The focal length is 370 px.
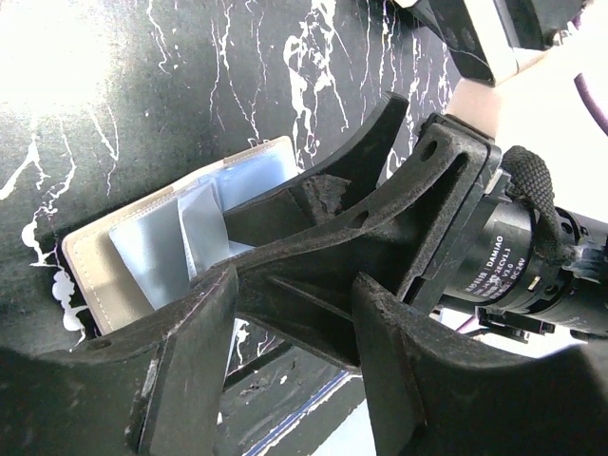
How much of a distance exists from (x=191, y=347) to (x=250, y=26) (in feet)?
0.639

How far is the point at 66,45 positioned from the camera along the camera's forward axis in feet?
0.483

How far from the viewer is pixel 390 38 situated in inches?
13.44

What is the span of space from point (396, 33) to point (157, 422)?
1.240ft

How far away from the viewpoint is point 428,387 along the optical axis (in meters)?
0.062

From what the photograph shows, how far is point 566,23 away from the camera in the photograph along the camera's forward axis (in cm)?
12.5

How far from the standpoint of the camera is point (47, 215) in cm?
15.0

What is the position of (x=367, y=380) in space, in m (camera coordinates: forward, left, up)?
(0.115, -0.022, -0.046)

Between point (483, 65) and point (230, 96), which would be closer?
point (483, 65)

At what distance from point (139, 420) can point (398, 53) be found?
1.243 feet

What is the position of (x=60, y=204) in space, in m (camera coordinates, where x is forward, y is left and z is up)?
(0.154, 0.099, 0.011)

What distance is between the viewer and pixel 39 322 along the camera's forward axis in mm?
154

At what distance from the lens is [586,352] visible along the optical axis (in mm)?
33

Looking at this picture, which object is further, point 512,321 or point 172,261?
point 512,321

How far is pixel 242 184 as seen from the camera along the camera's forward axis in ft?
0.697

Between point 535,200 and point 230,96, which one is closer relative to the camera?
point 535,200

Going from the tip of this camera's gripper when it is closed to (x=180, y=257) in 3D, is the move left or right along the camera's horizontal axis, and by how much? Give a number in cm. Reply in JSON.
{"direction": "left", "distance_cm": 5.6}

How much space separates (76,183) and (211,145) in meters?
0.074

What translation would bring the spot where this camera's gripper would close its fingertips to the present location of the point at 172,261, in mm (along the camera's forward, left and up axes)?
(32, 59, 4)

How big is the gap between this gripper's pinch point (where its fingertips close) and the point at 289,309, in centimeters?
1.5

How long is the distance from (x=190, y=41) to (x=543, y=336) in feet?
1.592

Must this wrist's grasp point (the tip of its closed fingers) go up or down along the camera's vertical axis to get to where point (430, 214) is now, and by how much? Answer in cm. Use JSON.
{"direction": "up", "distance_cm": 2.4}

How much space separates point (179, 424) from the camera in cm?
8.0

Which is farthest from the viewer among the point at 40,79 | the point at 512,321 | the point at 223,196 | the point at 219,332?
the point at 512,321

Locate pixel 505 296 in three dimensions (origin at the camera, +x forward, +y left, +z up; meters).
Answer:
(0.167, -0.094, -0.030)

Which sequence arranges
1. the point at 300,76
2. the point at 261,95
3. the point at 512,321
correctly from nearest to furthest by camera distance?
the point at 261,95 → the point at 300,76 → the point at 512,321

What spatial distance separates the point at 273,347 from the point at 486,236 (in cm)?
17.5
